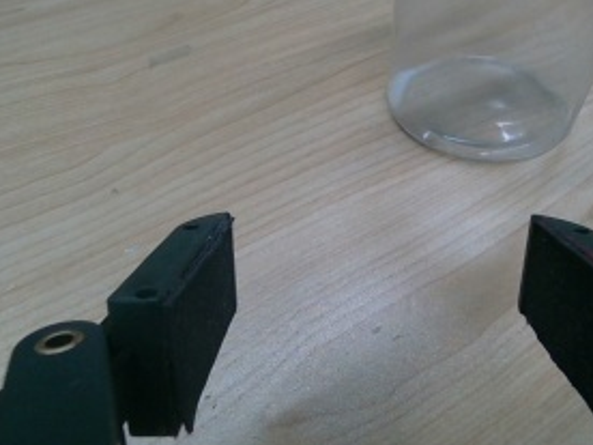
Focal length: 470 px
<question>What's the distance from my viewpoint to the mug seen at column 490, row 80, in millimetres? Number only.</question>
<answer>152</answer>
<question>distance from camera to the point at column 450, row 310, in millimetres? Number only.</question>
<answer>138</answer>
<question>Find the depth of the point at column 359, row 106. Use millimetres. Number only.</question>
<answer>204</answer>
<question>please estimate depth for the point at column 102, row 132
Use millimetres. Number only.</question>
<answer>205</answer>
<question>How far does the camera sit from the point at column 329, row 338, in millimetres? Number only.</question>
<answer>136</answer>
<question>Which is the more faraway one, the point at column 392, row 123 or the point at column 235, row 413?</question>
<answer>point at column 392, row 123</answer>
